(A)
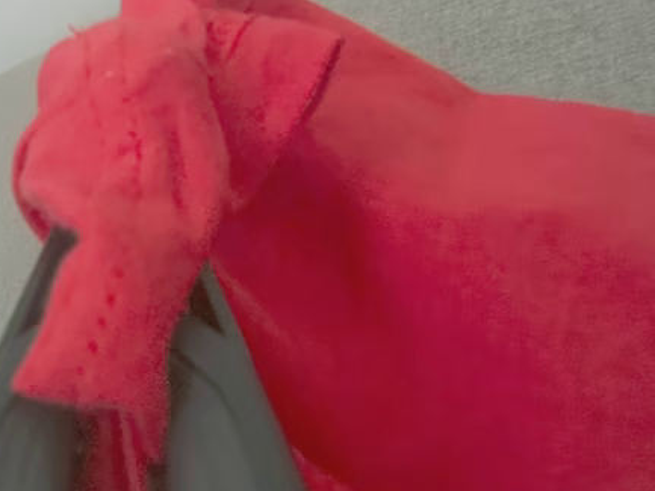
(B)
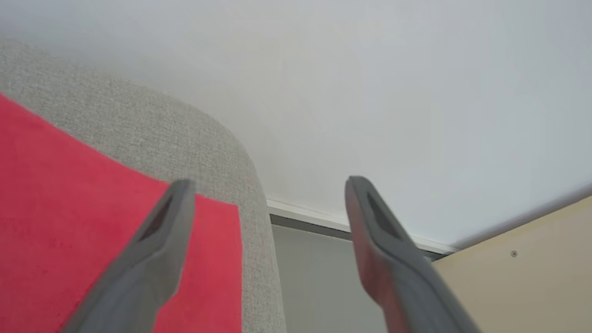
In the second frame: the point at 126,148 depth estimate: 22.7 cm
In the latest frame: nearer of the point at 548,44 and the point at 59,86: the point at 59,86
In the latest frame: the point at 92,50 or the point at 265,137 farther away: the point at 265,137
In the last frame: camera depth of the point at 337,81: 43.8 cm
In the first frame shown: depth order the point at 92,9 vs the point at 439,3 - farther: the point at 92,9
